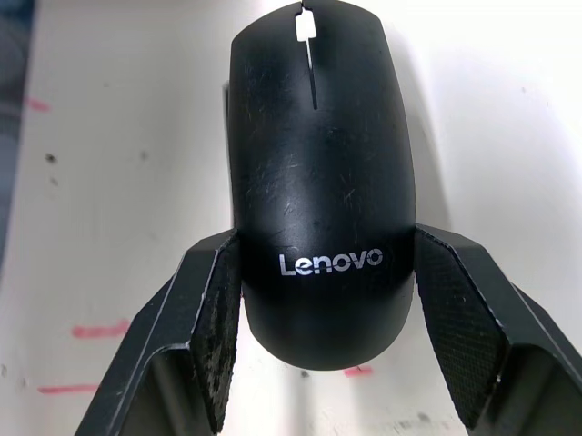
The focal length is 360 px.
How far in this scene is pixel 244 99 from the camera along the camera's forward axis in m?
0.107

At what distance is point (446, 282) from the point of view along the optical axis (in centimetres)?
7.5

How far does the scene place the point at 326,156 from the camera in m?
0.092

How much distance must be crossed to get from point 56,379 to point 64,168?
3.16 inches

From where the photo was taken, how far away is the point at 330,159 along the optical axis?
0.092 m

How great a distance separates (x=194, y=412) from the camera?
6.2 centimetres

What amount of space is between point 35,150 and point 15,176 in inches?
0.50

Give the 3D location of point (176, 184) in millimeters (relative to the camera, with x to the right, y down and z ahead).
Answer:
(-45, -13, 145)

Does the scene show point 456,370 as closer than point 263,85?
Yes

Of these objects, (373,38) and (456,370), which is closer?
(456,370)

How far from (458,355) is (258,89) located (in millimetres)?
84

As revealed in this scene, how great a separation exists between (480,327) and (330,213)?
0.133ft

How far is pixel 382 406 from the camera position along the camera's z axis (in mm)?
129

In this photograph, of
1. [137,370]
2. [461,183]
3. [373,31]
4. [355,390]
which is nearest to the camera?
[137,370]

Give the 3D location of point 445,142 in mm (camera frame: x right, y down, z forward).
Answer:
(70, -34, 158)

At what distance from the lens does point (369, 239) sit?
0.289ft

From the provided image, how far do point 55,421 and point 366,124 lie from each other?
0.143 meters

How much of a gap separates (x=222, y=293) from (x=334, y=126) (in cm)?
5.2

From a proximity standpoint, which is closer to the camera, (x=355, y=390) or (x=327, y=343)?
(x=327, y=343)

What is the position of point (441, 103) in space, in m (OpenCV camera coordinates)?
(0.071, -0.053, 0.163)

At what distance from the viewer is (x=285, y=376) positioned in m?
0.132

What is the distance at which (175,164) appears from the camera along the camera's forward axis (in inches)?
5.79

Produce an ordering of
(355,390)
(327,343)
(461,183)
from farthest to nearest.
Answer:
(461,183)
(355,390)
(327,343)
